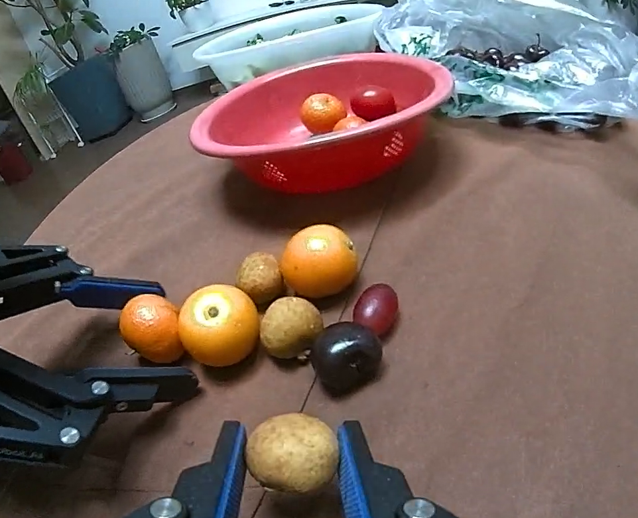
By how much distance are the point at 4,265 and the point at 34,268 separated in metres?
0.020

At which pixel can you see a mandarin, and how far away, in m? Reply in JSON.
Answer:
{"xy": [149, 327], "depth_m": 0.178}

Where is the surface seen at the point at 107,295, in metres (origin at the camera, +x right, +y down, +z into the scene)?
(-0.113, 0.016, 0.198)

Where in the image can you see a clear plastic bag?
(540, 48)

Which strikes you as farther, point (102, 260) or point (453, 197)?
point (102, 260)

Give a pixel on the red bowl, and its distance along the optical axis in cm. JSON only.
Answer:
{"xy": [260, 149], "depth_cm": 22.0}

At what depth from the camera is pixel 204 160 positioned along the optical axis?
375 mm

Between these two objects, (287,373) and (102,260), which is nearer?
(287,373)

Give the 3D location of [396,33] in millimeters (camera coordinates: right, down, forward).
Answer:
(76, -218, 342)

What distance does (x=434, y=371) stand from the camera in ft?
0.530

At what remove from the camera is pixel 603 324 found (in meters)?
0.157

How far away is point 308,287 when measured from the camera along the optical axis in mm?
189

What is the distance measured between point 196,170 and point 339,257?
9.07 inches

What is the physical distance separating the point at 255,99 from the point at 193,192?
0.100 metres

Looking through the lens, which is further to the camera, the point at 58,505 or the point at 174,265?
the point at 174,265

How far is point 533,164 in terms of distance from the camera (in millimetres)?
262

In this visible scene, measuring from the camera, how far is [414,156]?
0.294m

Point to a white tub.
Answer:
[221,48]

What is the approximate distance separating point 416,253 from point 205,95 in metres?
2.340

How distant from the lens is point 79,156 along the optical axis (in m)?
2.228

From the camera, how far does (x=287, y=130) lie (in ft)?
1.170
